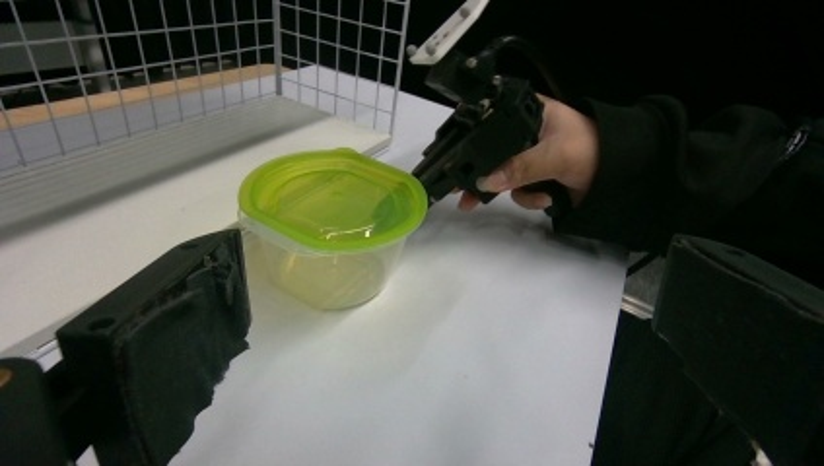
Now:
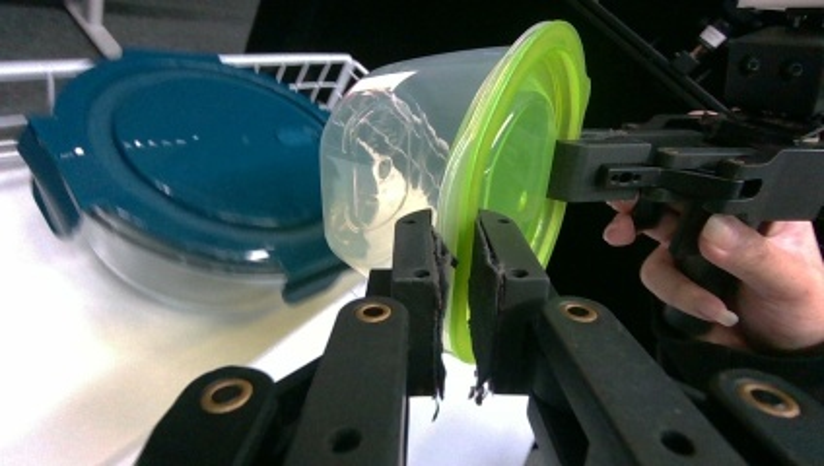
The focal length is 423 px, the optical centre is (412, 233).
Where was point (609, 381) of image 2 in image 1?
on the gripper
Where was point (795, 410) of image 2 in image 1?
on the gripper
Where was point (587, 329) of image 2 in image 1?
on the gripper
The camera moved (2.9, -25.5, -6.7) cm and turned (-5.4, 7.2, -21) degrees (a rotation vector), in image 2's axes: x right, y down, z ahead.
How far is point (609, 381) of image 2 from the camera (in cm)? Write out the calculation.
Same point in image 1: it moves with the camera, so can't triangulate
Estimated depth ≈ 5.5 cm
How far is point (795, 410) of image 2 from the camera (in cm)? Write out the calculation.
Same point in image 1: it moves with the camera, so can't triangulate
Estimated depth ≈ 5.2 cm
